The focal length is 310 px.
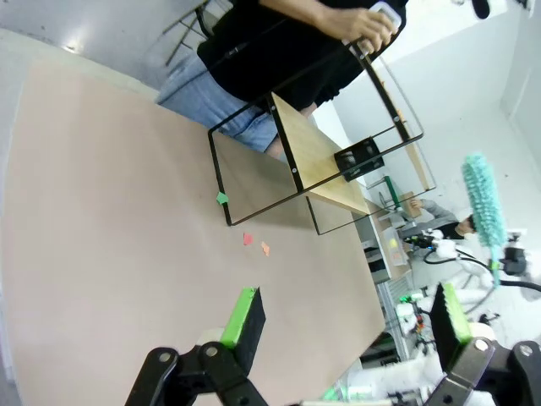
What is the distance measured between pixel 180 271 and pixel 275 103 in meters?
0.34

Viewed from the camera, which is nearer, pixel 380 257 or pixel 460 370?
pixel 460 370

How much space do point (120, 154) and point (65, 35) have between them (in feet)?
4.49

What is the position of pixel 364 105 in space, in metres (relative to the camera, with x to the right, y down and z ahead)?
(0.837, -0.905, 2.529)

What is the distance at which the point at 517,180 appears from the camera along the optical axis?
2.49 metres

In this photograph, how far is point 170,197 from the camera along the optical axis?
460 mm

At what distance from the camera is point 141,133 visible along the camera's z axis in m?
0.45

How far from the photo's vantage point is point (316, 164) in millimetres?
588

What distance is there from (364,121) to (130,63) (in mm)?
2045

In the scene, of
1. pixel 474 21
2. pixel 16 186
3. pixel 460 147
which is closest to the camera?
pixel 16 186

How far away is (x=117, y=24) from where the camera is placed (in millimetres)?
1509

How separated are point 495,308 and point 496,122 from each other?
2031mm

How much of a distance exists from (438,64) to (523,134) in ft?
4.68

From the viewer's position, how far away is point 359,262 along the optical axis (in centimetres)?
118.0

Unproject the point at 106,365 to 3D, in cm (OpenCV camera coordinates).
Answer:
(-17.7, 17.2, 26.8)

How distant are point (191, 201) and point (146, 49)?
1743 millimetres

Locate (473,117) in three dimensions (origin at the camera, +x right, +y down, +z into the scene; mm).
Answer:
(2338, -1028, 2872)

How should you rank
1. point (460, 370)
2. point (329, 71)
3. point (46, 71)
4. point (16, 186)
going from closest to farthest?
point (460, 370), point (16, 186), point (46, 71), point (329, 71)

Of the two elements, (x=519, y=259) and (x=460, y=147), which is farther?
(x=460, y=147)

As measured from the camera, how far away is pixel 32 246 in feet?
0.82

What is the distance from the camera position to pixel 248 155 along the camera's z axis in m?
0.74

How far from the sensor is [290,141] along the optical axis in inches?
20.15

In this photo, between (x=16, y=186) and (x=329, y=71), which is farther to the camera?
(x=329, y=71)
